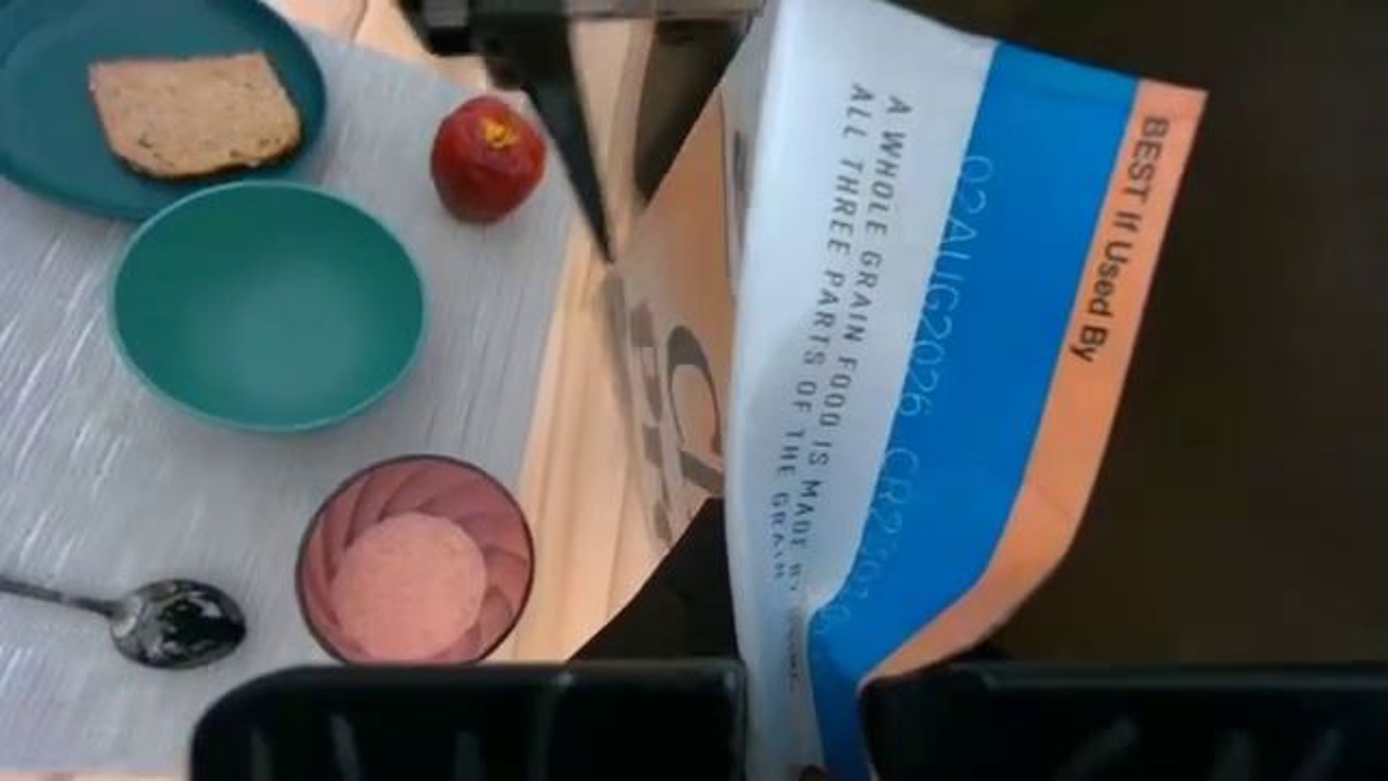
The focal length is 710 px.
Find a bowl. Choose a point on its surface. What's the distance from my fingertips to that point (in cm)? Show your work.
Where the fingertips would meet: at (754, 517), depth ≈ 10.9 cm
Bowl: at (267, 285), depth ≈ 42.1 cm
Forward = object depth − fingertip depth = 42.1 − 10.9 = 31.2 cm
Right of the fingertips ≈ -26.2 cm
Down from the fingertips ≈ -8.6 cm
Distance = √(forward² + right² + down²) = √(31.2² + (-26.2)² + (-8.6)²) = 41.6 cm
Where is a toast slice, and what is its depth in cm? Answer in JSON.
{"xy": [200, 116], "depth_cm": 46.4}
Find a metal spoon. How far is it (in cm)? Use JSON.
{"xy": [176, 621], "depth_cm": 36.9}
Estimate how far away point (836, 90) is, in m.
0.072
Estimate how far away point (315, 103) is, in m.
0.495
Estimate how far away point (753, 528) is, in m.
0.077
